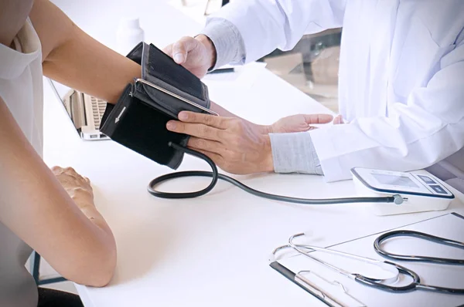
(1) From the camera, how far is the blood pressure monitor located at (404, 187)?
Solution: 117.7 cm.
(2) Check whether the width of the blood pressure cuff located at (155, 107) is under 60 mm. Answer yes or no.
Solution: No.
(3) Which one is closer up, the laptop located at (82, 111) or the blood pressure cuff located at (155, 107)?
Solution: The blood pressure cuff.
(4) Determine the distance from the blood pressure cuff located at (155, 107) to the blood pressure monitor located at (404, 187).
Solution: 37.7 cm.
